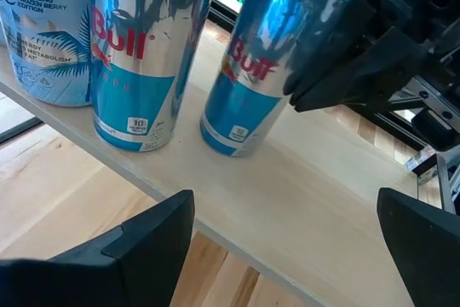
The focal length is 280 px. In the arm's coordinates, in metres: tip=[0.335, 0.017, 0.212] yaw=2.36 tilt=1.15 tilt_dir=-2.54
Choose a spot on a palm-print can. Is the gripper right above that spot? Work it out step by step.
Palm-print can: at (46, 25)
Spot straight below the gripper: (224, 273)
Error right in the image ≈ -0.125 m
Error up in the image ≈ 0.083 m
Image right, in the arm's axes = (cos(yaw), sin(yaw)) = (cos(2.36), sin(2.36)) = (-0.710, 0.704)
Image up, in the arm's axes = (-sin(yaw), cos(yaw)) = (-0.704, -0.710)
Move = error right × image right + error up × image up = -0.125 × (-0.710, 0.704) + 0.083 × (-0.704, -0.710) = (0.030, -0.147) m
New position = tip + move = (0.335, 0.017) + (0.030, -0.147) = (0.365, -0.130) m
Length of the move = √(0.030² + (-0.147)²) = 0.150 m
Lined up (within 0.02 m)? 0.150 ≥ 0.02, so no
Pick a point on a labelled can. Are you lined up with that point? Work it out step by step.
Labelled can: at (146, 30)
Spot straight below the gripper: (224, 273)
Error right in the image ≈ -0.072 m
Error up in the image ≈ 0.062 m
Image right, in the arm's axes = (cos(yaw), sin(yaw)) = (cos(2.36), sin(2.36)) = (-0.710, 0.704)
Image up, in the arm's axes = (-sin(yaw), cos(yaw)) = (-0.704, -0.710)
Move = error right × image right + error up × image up = -0.072 × (-0.710, 0.704) + 0.062 × (-0.704, -0.710) = (0.007, -0.095) m
New position = tip + move = (0.335, 0.017) + (0.007, -0.095) = (0.342, -0.078) m
Length of the move = √(0.007² + (-0.095)²) = 0.095 m
Lined up (within 0.02 m)? 0.095 ≥ 0.02, so no
